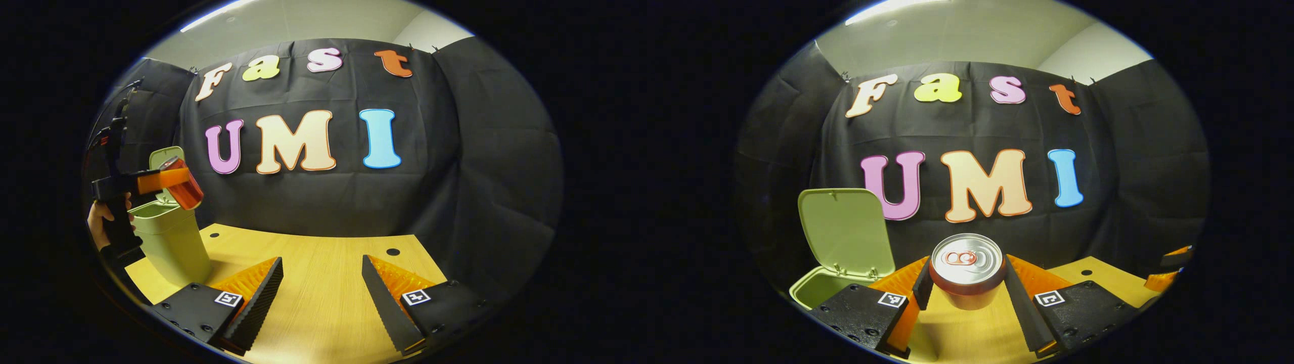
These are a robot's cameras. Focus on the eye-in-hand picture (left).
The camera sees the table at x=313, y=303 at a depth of 0.333 metres.
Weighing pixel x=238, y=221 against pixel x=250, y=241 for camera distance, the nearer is pixel x=250, y=241.
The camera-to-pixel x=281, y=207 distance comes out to 0.748 metres.
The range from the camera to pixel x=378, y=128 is 0.651 metres.
